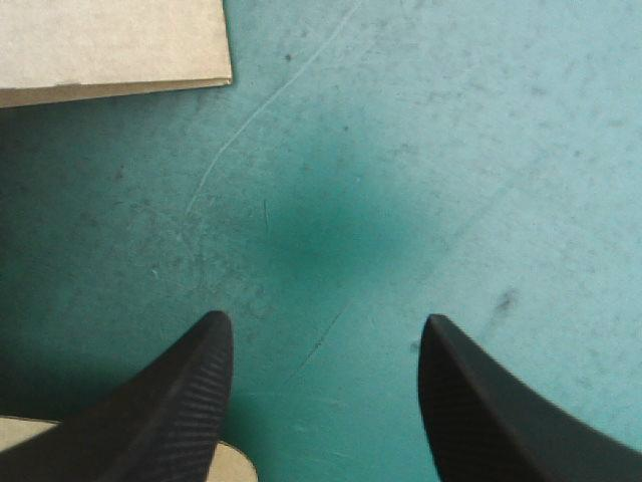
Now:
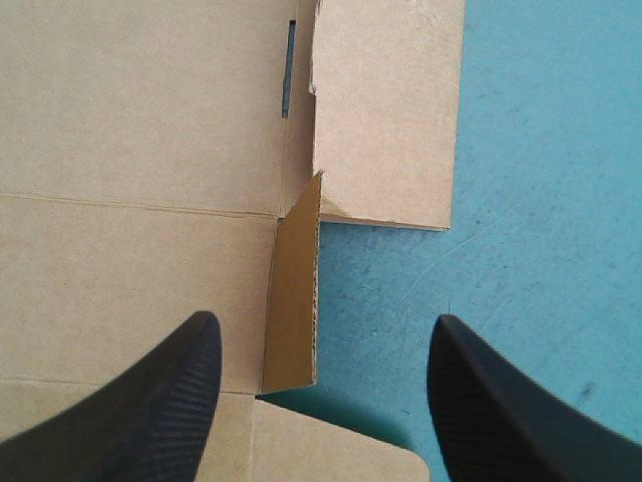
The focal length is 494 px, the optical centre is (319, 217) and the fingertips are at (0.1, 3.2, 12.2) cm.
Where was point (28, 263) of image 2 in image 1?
out of view
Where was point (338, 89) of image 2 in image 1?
out of view
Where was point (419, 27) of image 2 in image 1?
out of view
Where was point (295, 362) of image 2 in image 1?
out of view
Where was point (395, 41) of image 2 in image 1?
out of view
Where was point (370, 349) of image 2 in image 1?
[154, 295]
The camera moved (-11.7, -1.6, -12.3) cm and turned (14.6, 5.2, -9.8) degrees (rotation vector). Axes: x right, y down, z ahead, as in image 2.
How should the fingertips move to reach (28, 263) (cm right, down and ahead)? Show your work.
Match in image 1: out of view, so can't triangulate
Depth by eye: about 28.3 cm
Right of the camera: about -16.5 cm
Down from the camera: about 2.6 cm
Offset = (right, down, depth) - fingertips = (-16.5, 2.6, 28.3) - (0.1, 3.2, 12.2) = (-16.6, -0.6, 16.1) cm
Would the fingertips close on that exact spot? no
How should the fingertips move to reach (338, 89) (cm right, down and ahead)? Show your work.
Match in image 1: out of view, so can't triangulate
Depth by eye: about 27.0 cm
Right of the camera = (x - centre x) * depth / focal length = (338 - 319) * 27.0 / 494 = 1.0 cm
Down from the camera = (y - centre y) * depth / focal length = (89 - 217) * 27.0 / 494 = -7.0 cm
Offset = (right, down, depth) - fingertips = (1.0, -7.0, 27.0) - (0.1, 3.2, 12.2) = (0.9, -10.2, 14.8) cm
Would the fingertips close on that exact spot? no
